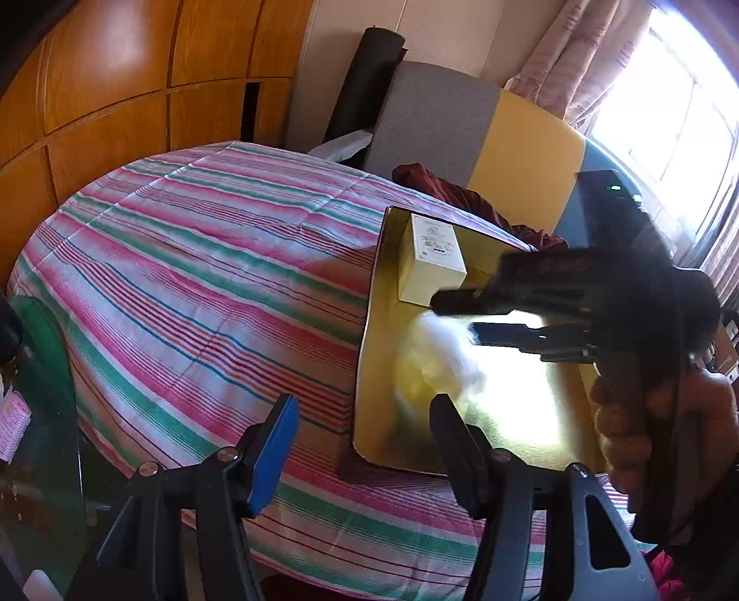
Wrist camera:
Which is farther out, the point at 199,114 or the point at 336,94?
point at 336,94
Which is farther out, the point at 547,148 or the point at 293,347?
point at 547,148
Is the point at 456,467 nearer the camera than the point at 159,229, or is it the reverse?
point at 456,467
For this image, determine the depth of the point at 401,168. Answer in millimeters.
544
how far away is the point at 293,347 from the point at 159,229
Answer in millimeters.
254
Measure the straight-line distance from the point at 336,94 to the point at 401,168. Answer in millimeters.
842
